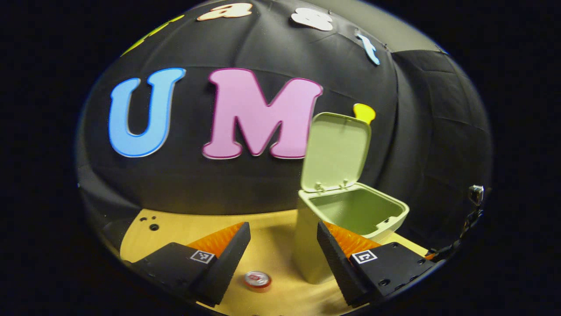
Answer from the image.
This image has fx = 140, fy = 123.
[request] What depth does the camera see pixel (253, 153) at (centimeters)?
[reply] ~42.6 cm
[request] Need depth of pixel (261, 152) from the camera. Give it in centimeters.
[reply] ~43.2 cm
[request] How much farther into the scene does pixel (256, 188) lie than pixel (193, 109) (centimeters)?
[reply] ~17.5 cm
[request] Please compare pixel (244, 202) and pixel (346, 245) and say which is nearer to the camera.
[reply] pixel (346, 245)
[request] Give me the range from the camera to pixel (211, 204). Give it in centimeters.
[reply] ~46.8 cm
[request] What's the spatial distance between pixel (244, 202) and pixel (193, 109) (centimeters)?
[reply] ~41.2 cm
